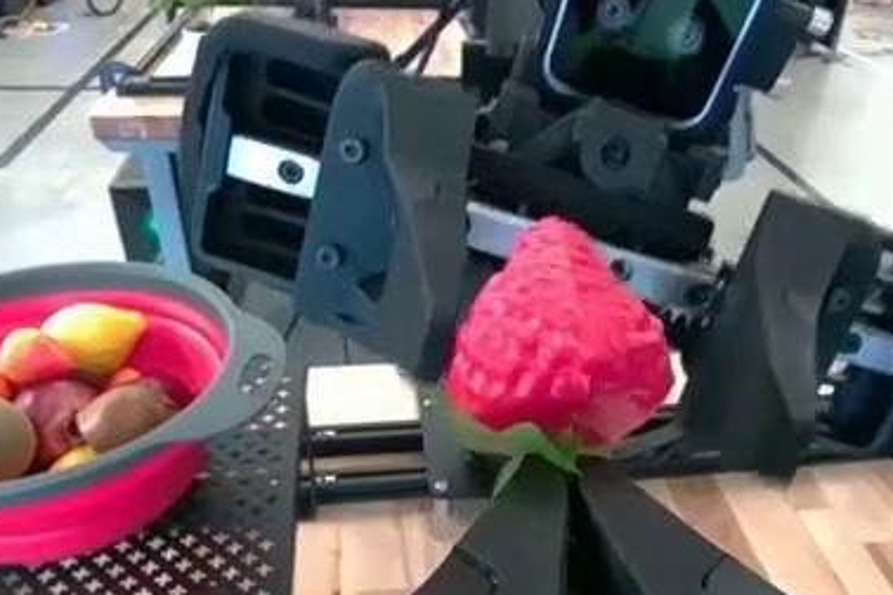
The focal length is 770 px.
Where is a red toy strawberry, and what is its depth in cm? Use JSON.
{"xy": [558, 376], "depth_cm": 9.9}
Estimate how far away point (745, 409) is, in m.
0.14
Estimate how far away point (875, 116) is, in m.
4.64
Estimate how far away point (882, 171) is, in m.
3.86
